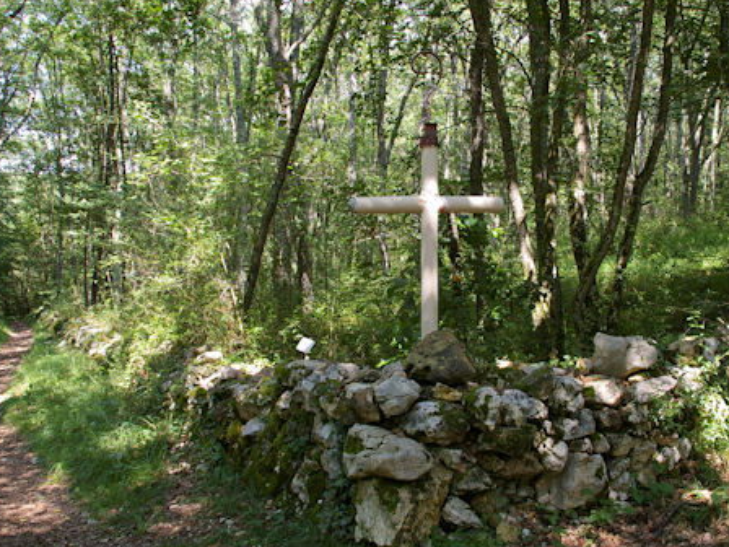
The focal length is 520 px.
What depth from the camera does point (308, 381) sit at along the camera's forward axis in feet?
14.8

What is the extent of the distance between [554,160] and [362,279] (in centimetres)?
264

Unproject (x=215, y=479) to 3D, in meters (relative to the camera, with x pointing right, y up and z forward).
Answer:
(-1.38, -1.93, 4.93)

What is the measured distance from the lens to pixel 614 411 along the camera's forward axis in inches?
146

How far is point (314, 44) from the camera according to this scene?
765cm

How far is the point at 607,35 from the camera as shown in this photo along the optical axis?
19.6 ft

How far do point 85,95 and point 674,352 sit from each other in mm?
20335

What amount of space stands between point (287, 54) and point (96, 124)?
10469 millimetres

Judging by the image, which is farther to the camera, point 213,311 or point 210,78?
point 210,78

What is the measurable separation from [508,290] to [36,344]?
1474 centimetres

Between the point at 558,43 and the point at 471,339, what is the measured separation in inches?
127

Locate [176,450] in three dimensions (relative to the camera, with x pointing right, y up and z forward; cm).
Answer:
(-201, -192, 575)

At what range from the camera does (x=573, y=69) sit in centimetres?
508

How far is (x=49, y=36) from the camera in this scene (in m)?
16.0

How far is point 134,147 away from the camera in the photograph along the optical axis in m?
17.7

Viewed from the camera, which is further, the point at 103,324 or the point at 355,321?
the point at 103,324

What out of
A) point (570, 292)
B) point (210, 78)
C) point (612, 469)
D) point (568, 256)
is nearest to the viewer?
point (612, 469)

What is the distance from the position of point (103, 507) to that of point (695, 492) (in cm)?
499

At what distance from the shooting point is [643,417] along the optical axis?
3.66 meters

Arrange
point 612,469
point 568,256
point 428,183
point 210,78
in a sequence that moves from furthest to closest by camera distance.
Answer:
point 210,78, point 568,256, point 428,183, point 612,469

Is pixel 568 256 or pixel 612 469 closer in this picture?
pixel 612 469

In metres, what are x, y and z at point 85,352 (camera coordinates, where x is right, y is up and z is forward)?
(-5.58, -1.61, 10.95)

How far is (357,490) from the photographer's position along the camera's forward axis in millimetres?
3537
